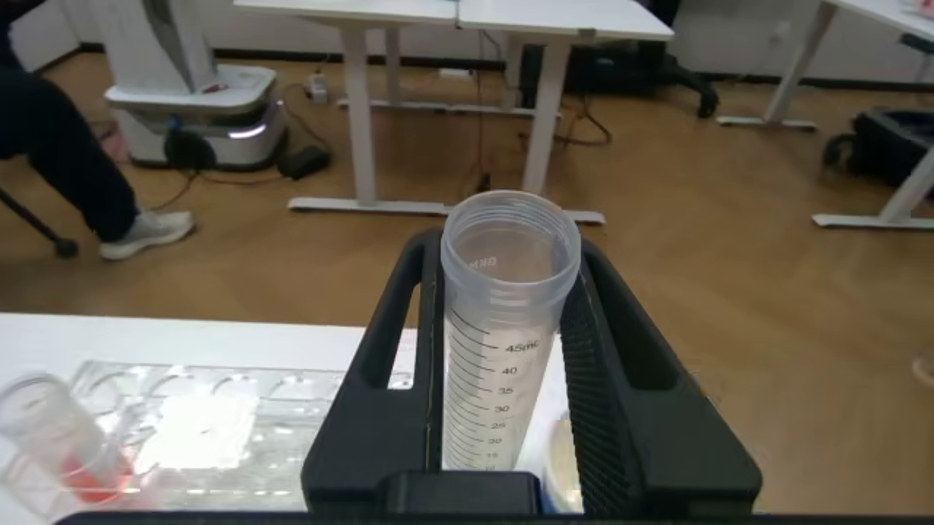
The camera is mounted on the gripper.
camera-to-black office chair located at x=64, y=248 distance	149.5 centimetres
